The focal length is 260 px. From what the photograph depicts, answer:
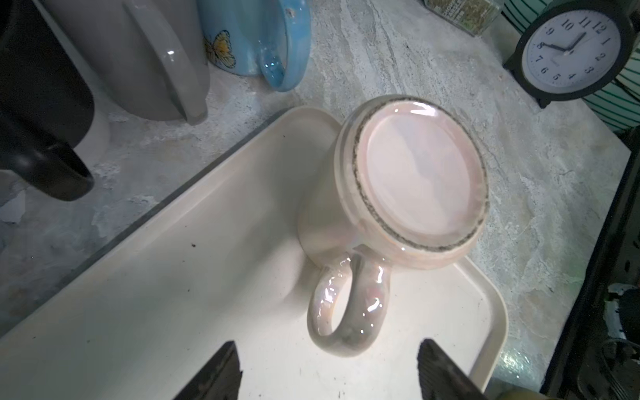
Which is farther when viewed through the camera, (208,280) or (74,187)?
(208,280)

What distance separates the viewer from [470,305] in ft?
0.775

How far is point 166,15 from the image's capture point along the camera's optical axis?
0.146 m

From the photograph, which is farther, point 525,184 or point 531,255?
point 525,184

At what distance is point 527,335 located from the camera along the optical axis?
9.64 inches

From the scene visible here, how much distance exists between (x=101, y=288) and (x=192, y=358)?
74 mm

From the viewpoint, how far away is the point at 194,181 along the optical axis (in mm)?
214

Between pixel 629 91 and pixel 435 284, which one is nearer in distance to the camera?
pixel 435 284

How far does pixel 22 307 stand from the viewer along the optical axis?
168 millimetres

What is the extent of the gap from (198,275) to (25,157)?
0.359ft

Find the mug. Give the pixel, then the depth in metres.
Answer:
(416,179), 0.119 metres

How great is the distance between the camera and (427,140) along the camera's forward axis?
125mm

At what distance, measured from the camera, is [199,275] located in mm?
193

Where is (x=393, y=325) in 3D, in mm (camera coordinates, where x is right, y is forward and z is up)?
(61, 216, -98)

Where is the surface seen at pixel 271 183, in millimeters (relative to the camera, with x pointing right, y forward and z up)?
(-41, 224, 13)

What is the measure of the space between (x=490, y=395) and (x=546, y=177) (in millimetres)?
239

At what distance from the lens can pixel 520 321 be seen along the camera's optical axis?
0.812 ft

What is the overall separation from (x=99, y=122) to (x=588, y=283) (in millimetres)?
480
